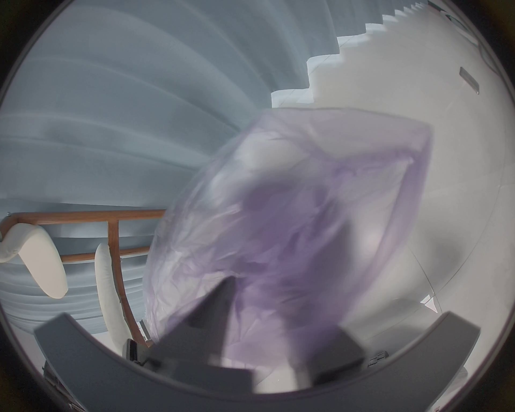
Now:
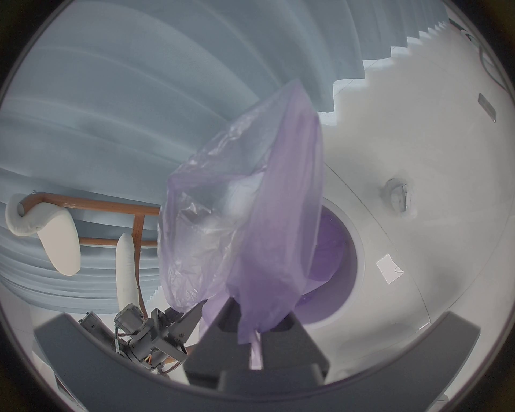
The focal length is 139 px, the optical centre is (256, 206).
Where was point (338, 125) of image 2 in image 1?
[316, 102]
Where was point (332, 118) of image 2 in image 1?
[308, 95]
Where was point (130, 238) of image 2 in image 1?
[106, 248]
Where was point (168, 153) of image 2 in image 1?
[135, 149]
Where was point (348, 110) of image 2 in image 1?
[325, 86]
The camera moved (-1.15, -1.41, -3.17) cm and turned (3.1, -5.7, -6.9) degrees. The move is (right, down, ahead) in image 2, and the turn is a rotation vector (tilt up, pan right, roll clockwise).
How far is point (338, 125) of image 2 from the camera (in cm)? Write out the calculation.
In image 1: (316, 102)
Lens distortion: too large to triangulate
Depth ~ 38.2 cm
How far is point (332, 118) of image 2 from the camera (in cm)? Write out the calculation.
In image 1: (308, 95)
Lens distortion: too large to triangulate
Depth ~ 39.4 cm
